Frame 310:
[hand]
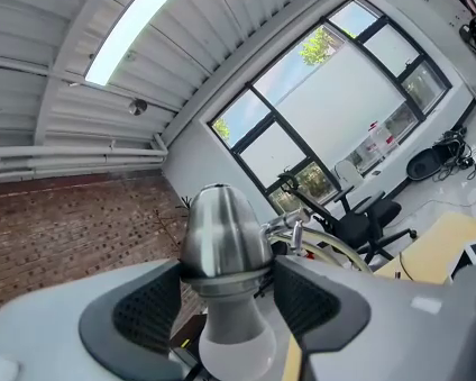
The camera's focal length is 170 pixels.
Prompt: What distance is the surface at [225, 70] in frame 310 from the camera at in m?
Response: About 2.11 metres from the camera.

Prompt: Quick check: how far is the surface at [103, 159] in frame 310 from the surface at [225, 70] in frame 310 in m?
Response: It comes to 2.05 metres.

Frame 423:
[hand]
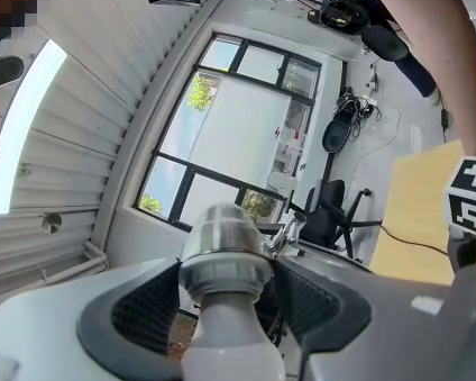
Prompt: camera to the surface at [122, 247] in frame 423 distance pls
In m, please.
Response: 2.14 metres or so.

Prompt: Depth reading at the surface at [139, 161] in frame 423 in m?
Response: 2.22 metres, roughly.

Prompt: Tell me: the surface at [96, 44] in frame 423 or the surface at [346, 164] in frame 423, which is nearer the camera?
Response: The surface at [96, 44] in frame 423.

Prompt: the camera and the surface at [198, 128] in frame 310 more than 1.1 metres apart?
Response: yes

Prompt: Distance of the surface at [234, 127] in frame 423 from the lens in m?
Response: The depth is 2.54 metres.

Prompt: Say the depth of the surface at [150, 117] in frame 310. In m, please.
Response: The depth is 2.16 metres.

